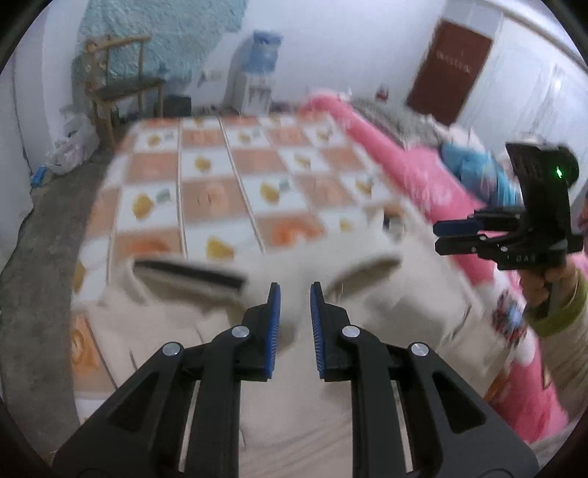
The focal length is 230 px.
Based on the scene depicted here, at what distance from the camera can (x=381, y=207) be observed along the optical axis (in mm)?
413

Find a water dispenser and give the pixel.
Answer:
(257, 77)

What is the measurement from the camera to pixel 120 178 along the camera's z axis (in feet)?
0.936

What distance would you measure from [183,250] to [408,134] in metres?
0.745

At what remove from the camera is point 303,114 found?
0.592m

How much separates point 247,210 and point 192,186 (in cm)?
9.9

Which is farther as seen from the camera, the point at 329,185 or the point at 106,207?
the point at 329,185

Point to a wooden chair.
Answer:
(121, 88)

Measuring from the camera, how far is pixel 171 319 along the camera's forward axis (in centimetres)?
17.6

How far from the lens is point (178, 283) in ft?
0.616

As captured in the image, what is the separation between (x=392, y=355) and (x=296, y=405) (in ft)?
0.497

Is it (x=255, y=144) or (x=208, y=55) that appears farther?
(x=208, y=55)

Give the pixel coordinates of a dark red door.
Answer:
(456, 70)

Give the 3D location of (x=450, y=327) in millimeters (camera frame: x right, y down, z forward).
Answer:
(211, 126, 235)

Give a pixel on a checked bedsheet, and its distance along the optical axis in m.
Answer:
(235, 191), 0.342 m

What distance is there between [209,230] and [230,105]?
75.08 inches

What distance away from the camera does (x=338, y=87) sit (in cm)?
194.2

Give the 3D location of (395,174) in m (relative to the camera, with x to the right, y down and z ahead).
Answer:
(0.243, -0.147, 0.499)

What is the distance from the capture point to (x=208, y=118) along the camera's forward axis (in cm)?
49.2

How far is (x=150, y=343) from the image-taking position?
15.3 cm

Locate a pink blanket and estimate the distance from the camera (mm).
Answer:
(415, 177), 488 mm

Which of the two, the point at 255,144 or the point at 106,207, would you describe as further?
the point at 255,144
